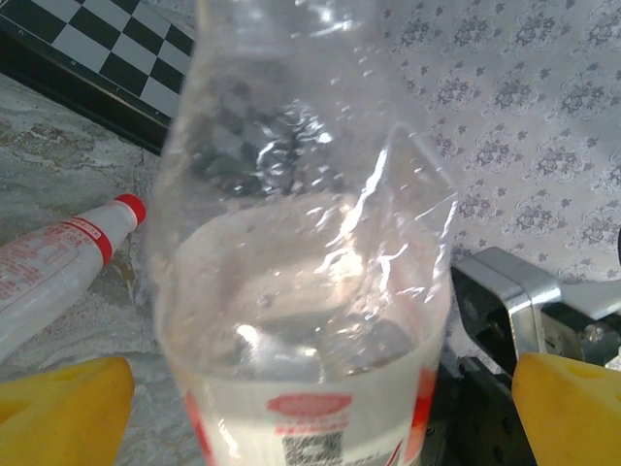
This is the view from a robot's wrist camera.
- Seen in this image, does the bottle at (x=50, y=266) lie right or left of the gripper?
- left
- i need to know: does the checkerboard at (x=117, y=44) go farther from the camera or closer to the camera when it's moved to the bottle at (x=50, y=266)?
- closer
- Which vertical direction in the image should the gripper move in to line up with the checkerboard at (x=117, y=44)?
- up
- Are the robot's fingers to the right of the checkerboard at (x=117, y=44)?
- yes
